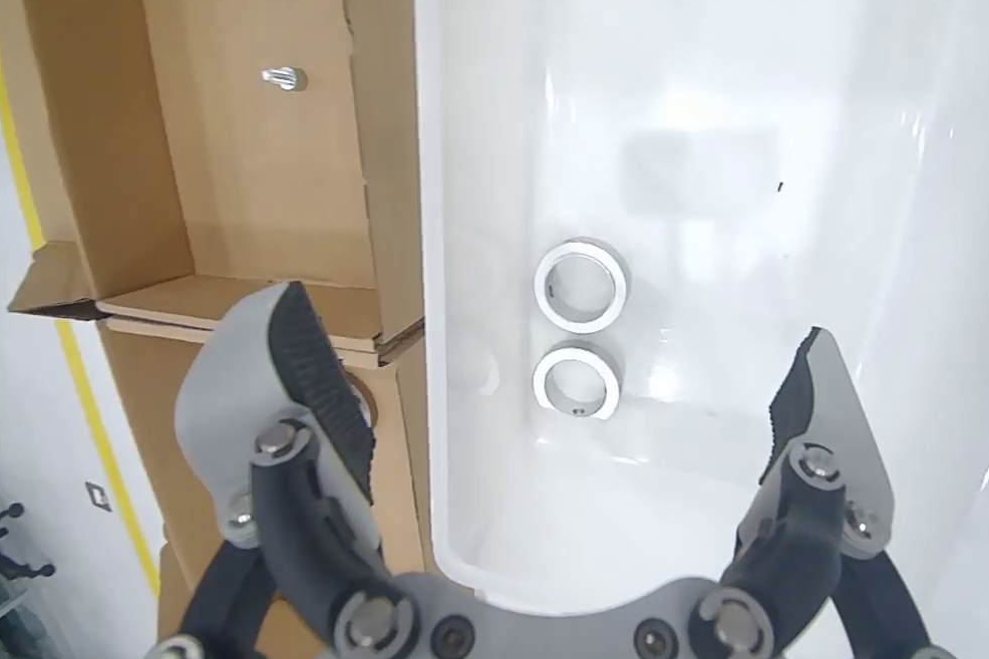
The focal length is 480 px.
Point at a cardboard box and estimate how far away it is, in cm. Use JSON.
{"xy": [185, 187], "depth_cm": 31.8}
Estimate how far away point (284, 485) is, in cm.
6.9
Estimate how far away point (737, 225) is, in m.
0.23
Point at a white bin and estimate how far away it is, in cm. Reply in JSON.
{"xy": [813, 43], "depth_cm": 19.9}
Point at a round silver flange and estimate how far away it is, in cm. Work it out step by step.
Location: (555, 308)
Endpoints: (548, 318), (614, 253)
Size in the image = sqrt((614 - 548)**2 + (318 - 253)**2) = 93 px
Actual size ~ 4.9 cm
Depth = focal length * actual size / size in the image = 480 * 4.9 / 93 = 25.3 cm
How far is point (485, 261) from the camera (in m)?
0.27
